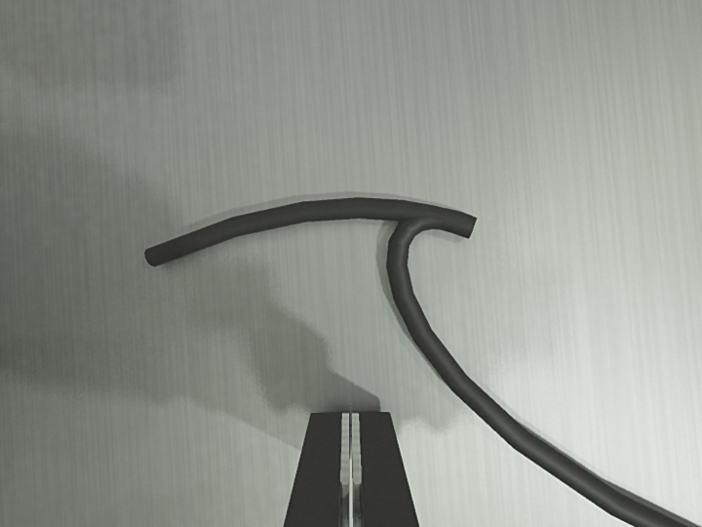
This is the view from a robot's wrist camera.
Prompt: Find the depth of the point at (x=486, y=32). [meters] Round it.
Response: approximately 0.11 m

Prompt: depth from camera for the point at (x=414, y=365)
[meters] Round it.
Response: approximately 0.11 m

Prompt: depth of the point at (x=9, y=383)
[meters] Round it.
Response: approximately 0.13 m

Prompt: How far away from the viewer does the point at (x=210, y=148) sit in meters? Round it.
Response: approximately 0.12 m

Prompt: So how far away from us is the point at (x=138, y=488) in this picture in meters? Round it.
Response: approximately 0.12 m

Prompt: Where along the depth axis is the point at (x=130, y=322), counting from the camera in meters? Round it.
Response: approximately 0.12 m

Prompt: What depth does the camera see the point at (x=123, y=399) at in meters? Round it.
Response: approximately 0.12 m

